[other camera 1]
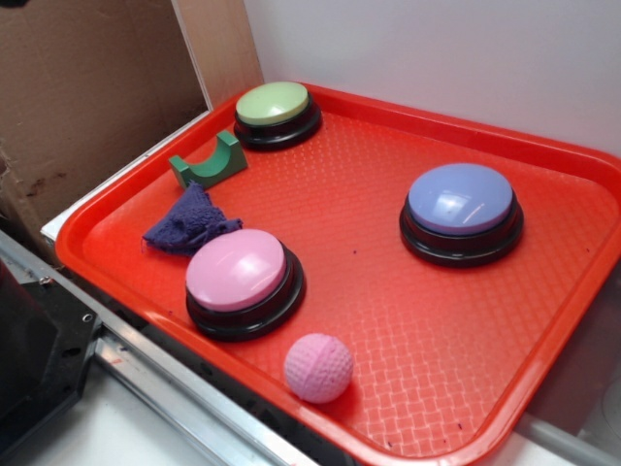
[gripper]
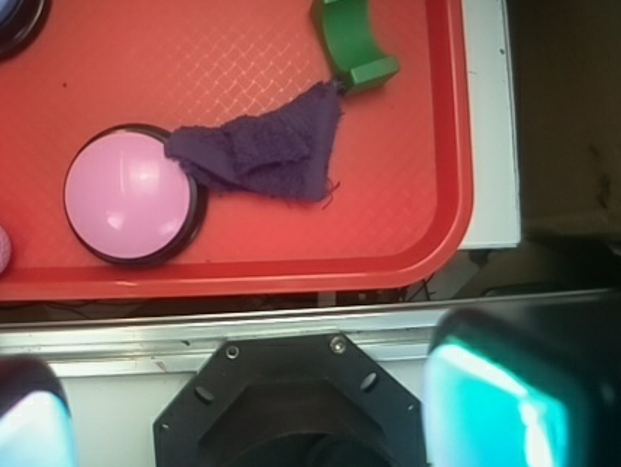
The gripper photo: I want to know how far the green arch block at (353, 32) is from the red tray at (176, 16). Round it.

12 cm

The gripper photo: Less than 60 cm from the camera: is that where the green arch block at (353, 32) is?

yes

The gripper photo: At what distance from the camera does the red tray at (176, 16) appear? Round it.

31 cm

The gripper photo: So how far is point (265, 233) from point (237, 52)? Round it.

12 cm

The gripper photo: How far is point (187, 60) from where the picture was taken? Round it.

31 cm

